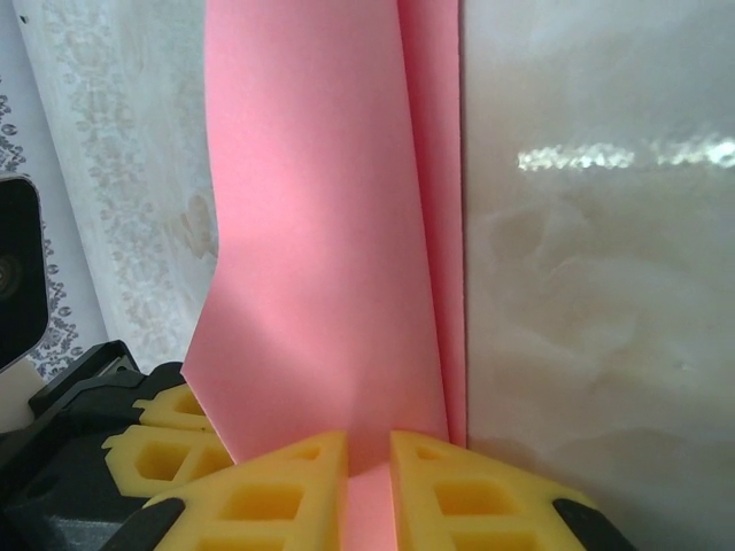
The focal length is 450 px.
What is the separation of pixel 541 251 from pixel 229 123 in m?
0.062

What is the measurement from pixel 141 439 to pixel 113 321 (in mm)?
467

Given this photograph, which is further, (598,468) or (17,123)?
(17,123)

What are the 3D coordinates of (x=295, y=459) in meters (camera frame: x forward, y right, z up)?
(0.076, -0.012, -0.030)

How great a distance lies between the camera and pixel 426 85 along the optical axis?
7.3 centimetres

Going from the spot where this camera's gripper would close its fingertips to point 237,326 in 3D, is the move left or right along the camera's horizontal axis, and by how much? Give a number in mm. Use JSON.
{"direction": "left", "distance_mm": 28}

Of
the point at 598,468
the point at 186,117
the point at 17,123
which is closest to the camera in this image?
the point at 598,468

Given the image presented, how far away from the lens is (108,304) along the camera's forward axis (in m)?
0.508

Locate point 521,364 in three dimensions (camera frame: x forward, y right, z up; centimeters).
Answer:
(7.5, 2.5, -1.4)

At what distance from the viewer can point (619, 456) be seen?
0.213 ft

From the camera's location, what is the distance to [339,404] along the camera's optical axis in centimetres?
9.0

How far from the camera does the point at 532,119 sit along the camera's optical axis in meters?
0.063

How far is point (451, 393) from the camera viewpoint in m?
0.085

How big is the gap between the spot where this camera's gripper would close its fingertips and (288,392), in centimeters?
2.1

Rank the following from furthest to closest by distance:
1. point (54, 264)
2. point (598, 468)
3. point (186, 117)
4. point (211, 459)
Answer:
point (54, 264) → point (186, 117) → point (211, 459) → point (598, 468)

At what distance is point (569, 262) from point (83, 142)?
417 millimetres

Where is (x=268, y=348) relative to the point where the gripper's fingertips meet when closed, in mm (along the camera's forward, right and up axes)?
(0, -21, 21)

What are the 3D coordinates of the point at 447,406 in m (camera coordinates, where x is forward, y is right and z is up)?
(0.087, 0.015, -0.024)

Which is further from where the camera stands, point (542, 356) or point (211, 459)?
point (211, 459)

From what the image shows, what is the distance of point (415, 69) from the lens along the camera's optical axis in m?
0.074

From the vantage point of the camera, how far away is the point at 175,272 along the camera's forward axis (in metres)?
0.234

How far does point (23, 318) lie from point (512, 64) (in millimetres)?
104

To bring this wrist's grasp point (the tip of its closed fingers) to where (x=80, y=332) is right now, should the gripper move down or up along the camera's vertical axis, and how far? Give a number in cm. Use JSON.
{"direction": "down", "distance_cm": 3.6}

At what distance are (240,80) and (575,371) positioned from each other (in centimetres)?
7.6

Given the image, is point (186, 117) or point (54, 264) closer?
point (186, 117)

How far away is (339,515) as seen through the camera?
0.252 ft

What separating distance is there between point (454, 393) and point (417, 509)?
2.8 cm
